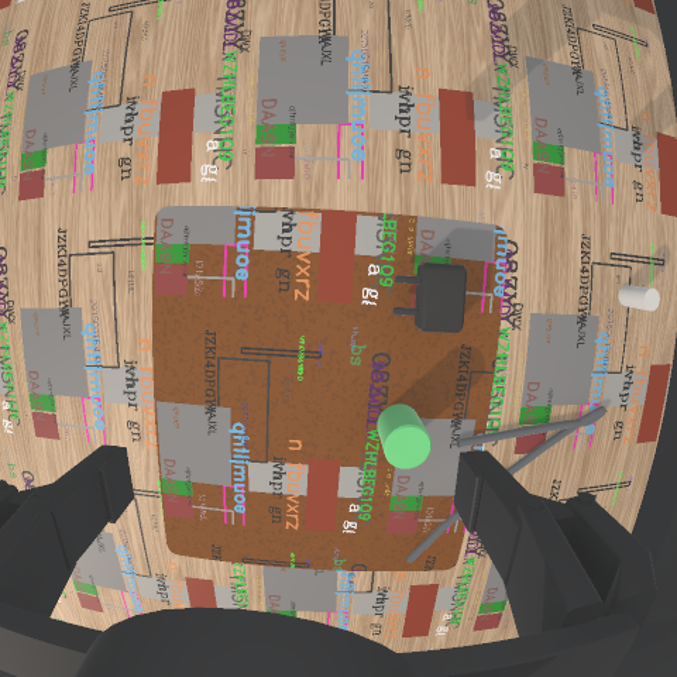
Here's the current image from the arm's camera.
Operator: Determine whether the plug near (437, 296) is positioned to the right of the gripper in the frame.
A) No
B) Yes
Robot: B)
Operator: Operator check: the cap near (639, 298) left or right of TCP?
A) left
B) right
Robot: B)
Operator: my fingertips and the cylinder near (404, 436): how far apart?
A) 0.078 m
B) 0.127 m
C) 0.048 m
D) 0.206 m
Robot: B)
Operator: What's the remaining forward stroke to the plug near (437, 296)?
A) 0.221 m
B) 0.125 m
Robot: B)
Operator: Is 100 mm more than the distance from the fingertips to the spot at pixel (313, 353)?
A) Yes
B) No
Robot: B)
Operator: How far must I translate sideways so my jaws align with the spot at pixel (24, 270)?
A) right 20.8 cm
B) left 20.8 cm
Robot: B)
